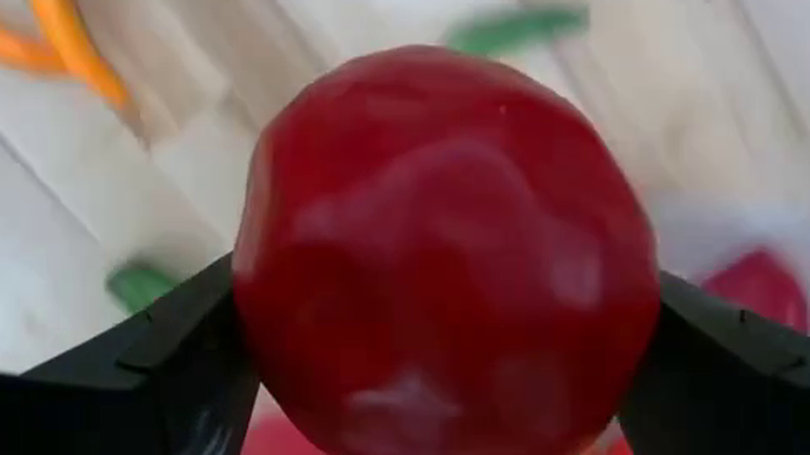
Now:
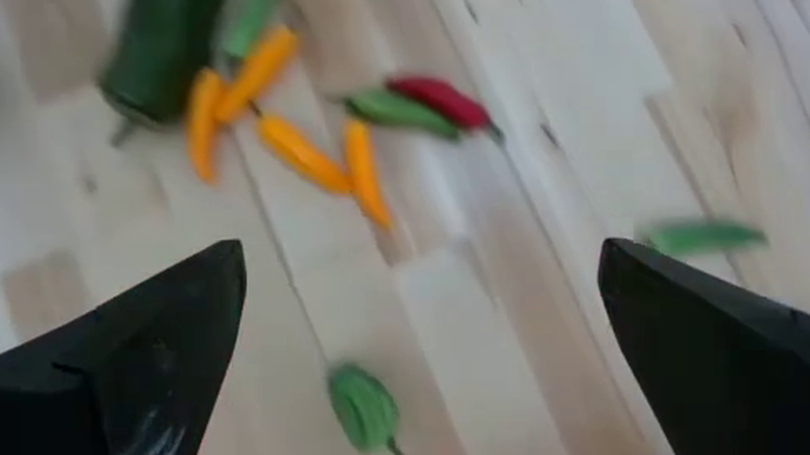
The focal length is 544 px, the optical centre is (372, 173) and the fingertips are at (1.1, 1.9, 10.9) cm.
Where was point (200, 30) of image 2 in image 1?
out of view
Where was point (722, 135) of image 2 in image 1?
out of view
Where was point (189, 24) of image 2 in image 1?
out of view
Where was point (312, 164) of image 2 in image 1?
[4, 45]
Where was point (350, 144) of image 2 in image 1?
[41, 9]
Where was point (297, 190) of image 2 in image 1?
[2, 80]
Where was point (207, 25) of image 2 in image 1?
out of view
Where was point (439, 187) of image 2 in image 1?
[177, 37]
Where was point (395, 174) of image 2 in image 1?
[117, 33]
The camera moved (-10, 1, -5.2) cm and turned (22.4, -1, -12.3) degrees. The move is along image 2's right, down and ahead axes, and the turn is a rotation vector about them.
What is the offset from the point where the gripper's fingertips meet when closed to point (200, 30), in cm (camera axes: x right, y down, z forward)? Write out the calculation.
In image 1: out of view, so can't triangulate
Estimated depth: about 26.1 cm
Right of the camera = (x - centre x) * depth / focal length = (200 - 372) * 26.1 / 544 = -8.3 cm
Down from the camera = (y - centre y) * depth / focal length = (30 - 173) * 26.1 / 544 = -6.9 cm
Offset = (right, down, depth) - fingertips = (-8.3, -6.9, 26.1) - (1.1, 1.9, 10.9) = (-9.4, -8.8, 15.2) cm
Between the fingers? no
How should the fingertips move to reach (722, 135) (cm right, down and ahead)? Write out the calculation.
In image 1: out of view, so can't triangulate
Estimated depth: about 27.3 cm
Right of the camera: about 17.8 cm
Down from the camera: about -1.9 cm
Offset = (right, down, depth) - fingertips = (17.8, -1.9, 27.3) - (1.1, 1.9, 10.9) = (16.7, -3.8, 16.4) cm
Between the fingers? no
